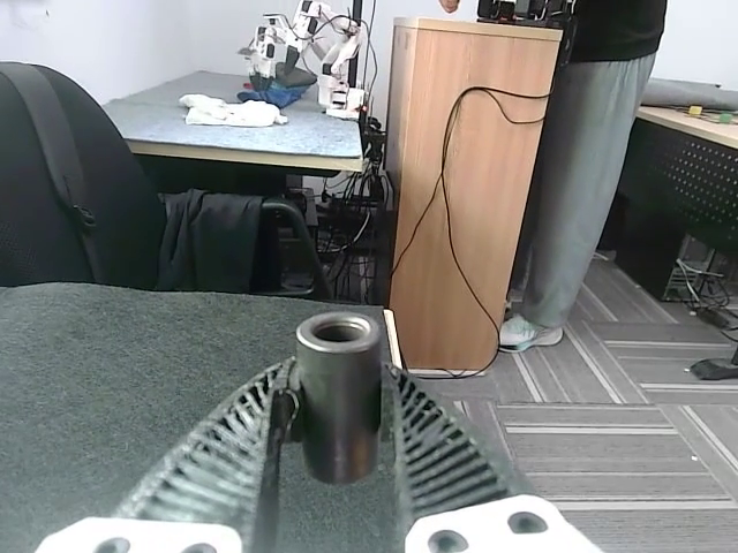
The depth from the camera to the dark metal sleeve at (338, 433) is 0.117 metres.
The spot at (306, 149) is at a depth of 0.792 metres.
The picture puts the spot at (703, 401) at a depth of 1.264 metres.
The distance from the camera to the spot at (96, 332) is 0.368 metres.
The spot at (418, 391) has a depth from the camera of 0.112 metres.
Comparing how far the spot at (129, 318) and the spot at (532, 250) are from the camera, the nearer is the spot at (129, 318).
